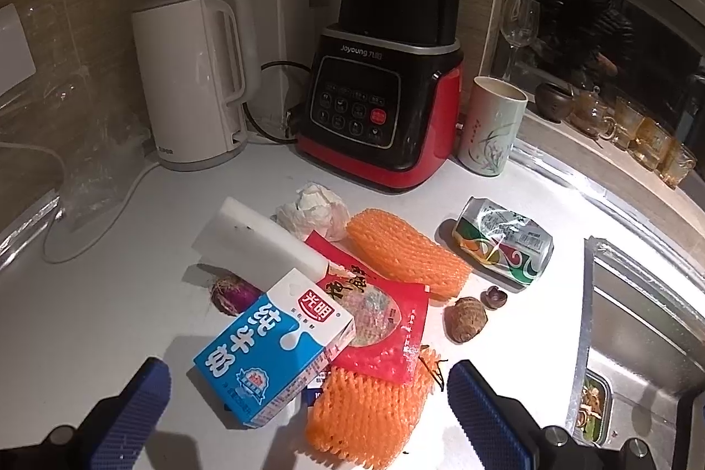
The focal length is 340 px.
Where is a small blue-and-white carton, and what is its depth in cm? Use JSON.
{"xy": [287, 337], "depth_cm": 22.9}
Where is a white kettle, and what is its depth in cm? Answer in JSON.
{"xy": [195, 41], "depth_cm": 32.8}
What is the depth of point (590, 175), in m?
0.411
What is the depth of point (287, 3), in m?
0.359
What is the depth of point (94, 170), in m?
0.397
